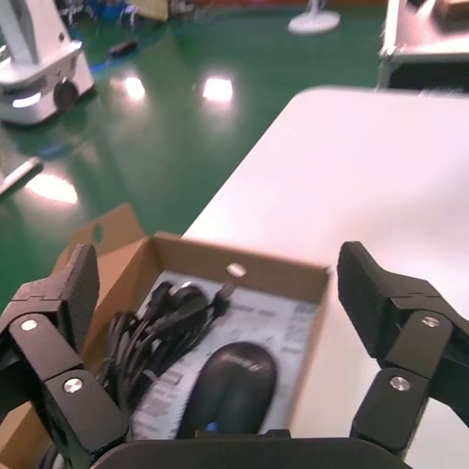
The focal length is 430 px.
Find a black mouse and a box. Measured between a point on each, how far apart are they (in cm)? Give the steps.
Black mouse: at (231, 396), depth ~ 30.4 cm
Box: at (136, 256), depth ~ 41.4 cm
Gap in the image plane ~ 12.6 cm
Depth gap = 41.4 - 30.4 = 11.0 cm
Distance = sqrt(gap in the image plane**2 + depth gap**2) = sqrt(12.6**2 + 11.0**2) = 16.7 cm
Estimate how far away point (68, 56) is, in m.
2.451
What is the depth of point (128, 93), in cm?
257.5
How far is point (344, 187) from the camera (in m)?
0.506
